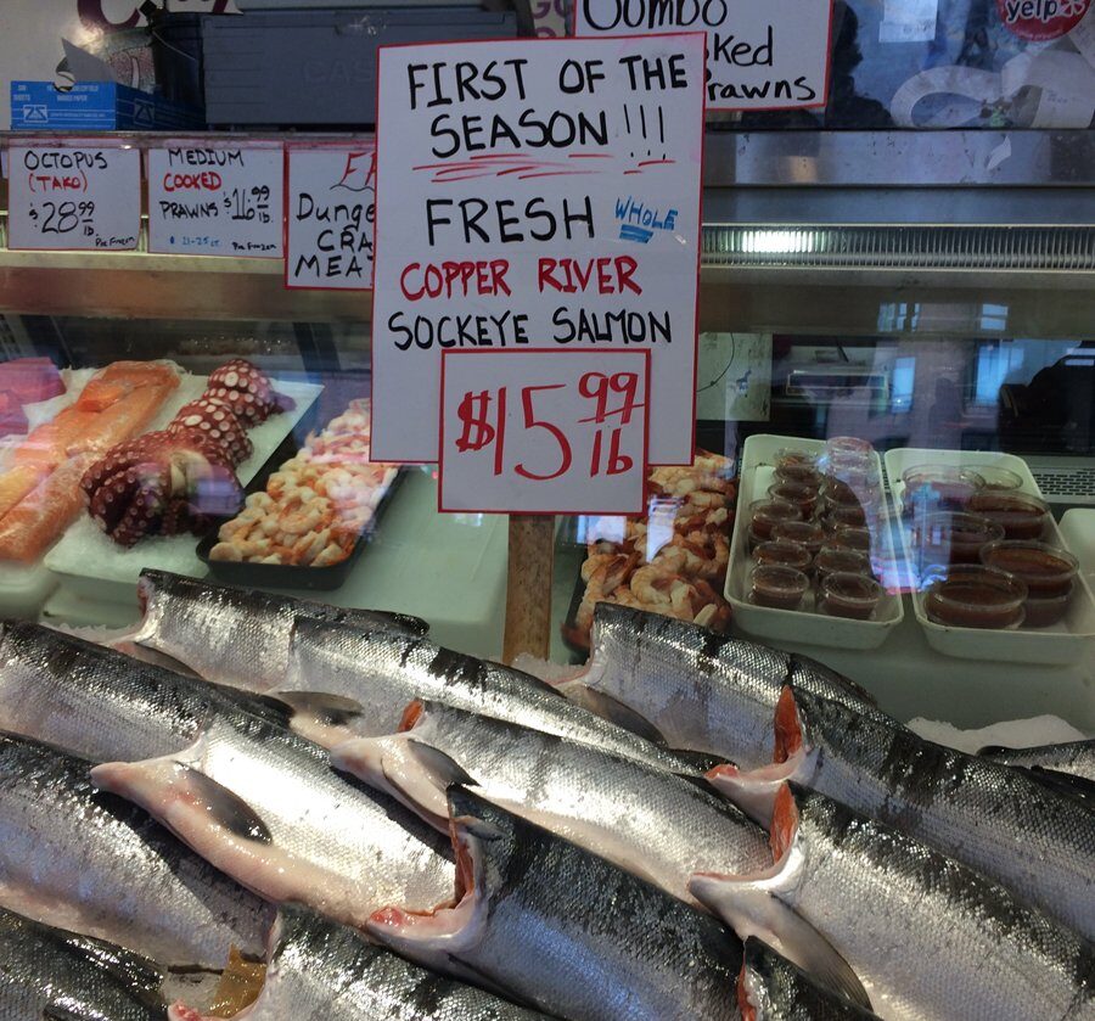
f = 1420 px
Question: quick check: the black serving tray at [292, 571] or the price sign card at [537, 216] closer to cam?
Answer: the price sign card

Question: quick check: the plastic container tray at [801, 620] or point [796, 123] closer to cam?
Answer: point [796, 123]

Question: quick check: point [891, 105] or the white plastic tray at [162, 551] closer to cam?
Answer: point [891, 105]

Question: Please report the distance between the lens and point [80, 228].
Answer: 1.63 metres

